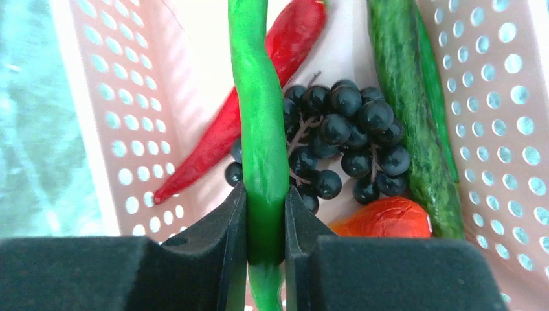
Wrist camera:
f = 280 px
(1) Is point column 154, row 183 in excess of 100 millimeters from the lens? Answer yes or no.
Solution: Yes.
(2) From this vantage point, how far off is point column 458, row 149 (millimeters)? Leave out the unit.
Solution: 179
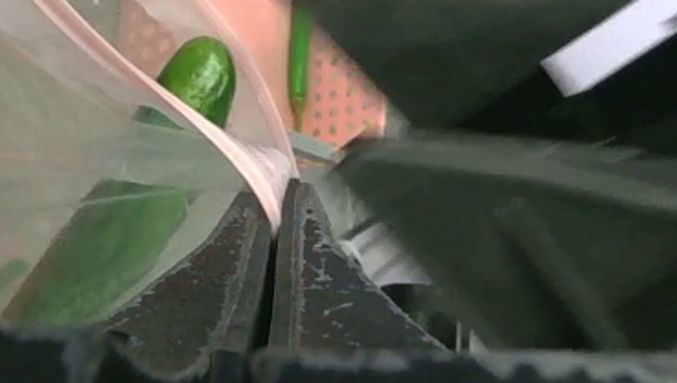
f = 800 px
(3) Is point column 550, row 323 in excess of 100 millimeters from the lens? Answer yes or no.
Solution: Yes.
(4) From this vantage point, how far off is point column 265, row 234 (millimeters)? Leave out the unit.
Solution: 113
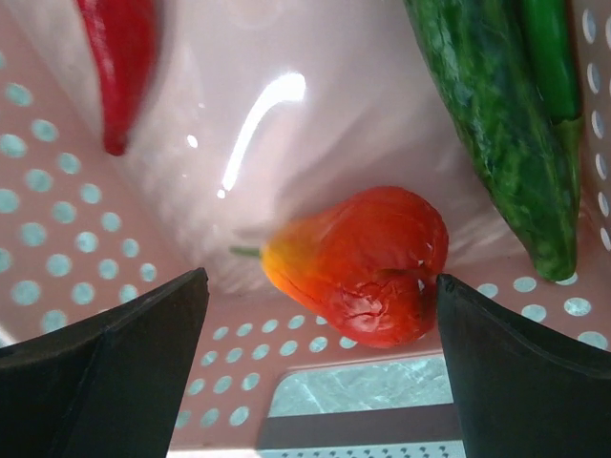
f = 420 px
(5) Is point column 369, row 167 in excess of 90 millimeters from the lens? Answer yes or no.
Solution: Yes.
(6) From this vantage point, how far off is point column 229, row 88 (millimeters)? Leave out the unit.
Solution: 165
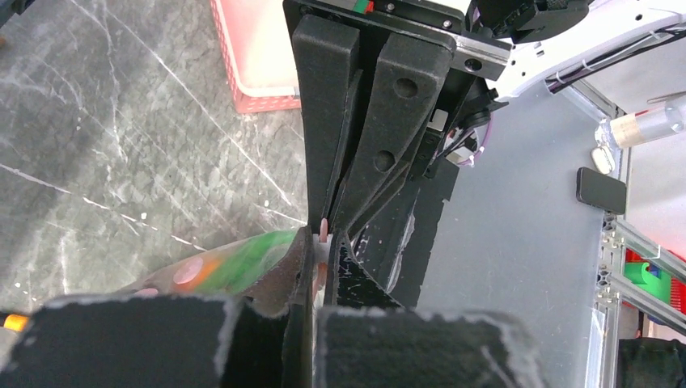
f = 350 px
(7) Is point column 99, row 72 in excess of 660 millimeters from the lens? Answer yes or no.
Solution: No.
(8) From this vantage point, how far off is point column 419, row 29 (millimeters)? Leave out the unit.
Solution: 109
